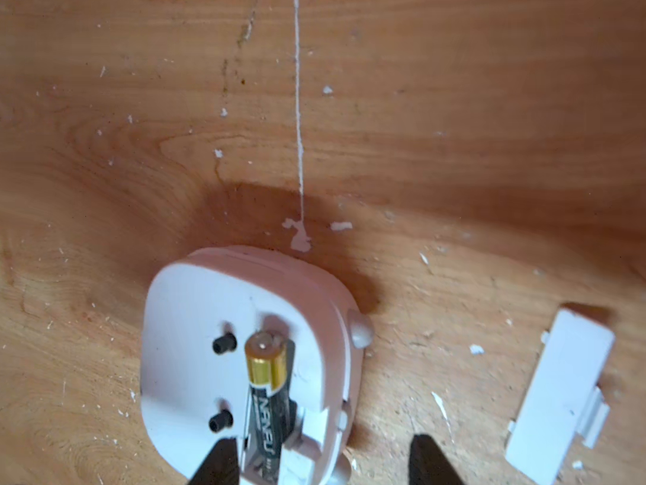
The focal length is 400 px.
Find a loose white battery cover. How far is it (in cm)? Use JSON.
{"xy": [561, 396], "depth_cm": 13.6}
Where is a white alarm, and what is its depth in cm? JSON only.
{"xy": [193, 378], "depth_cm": 16.5}
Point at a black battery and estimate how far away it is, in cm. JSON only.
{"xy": [267, 402], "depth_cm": 14.0}
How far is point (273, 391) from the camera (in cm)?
13.9
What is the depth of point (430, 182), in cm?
15.3
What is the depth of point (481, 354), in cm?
15.1
